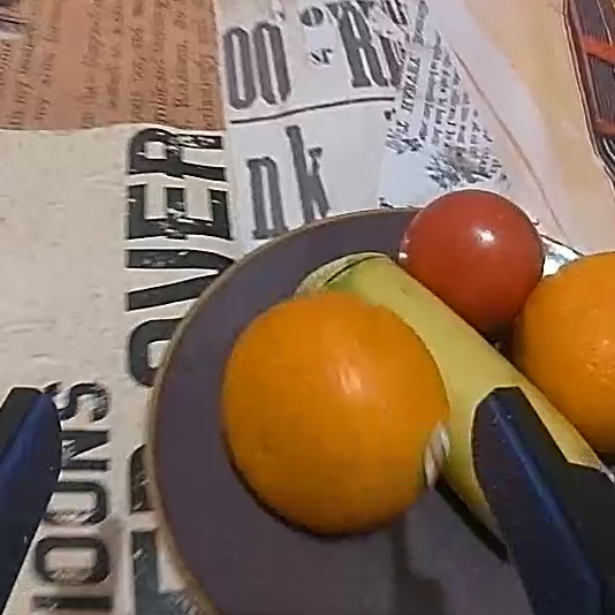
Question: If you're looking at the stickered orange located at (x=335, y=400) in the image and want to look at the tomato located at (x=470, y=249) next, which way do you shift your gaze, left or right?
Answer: right

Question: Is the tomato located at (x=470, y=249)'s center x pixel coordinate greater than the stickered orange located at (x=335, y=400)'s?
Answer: yes

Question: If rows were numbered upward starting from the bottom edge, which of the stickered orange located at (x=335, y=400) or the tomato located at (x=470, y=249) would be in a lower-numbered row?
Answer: the stickered orange

